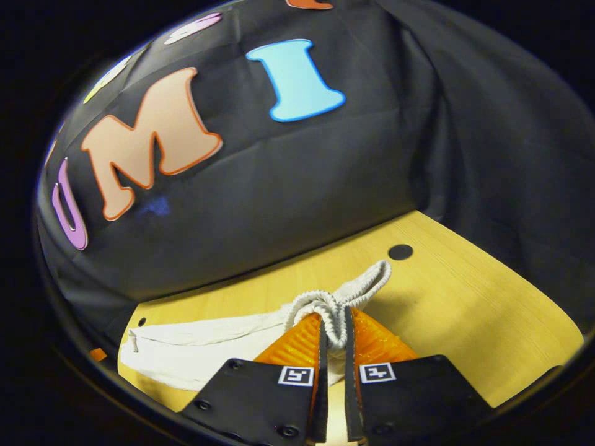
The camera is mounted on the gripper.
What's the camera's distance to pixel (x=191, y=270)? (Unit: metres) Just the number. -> 0.479
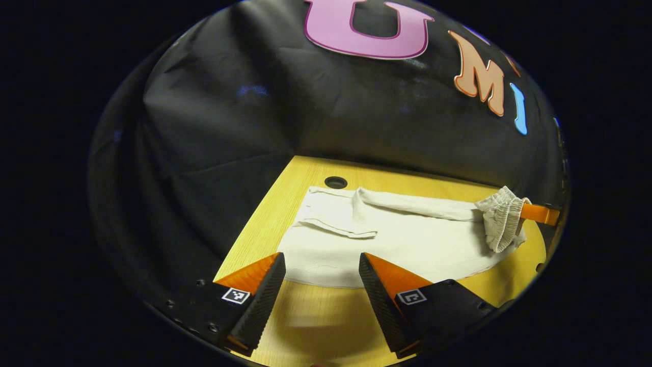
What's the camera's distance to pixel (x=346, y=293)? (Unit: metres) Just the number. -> 0.161
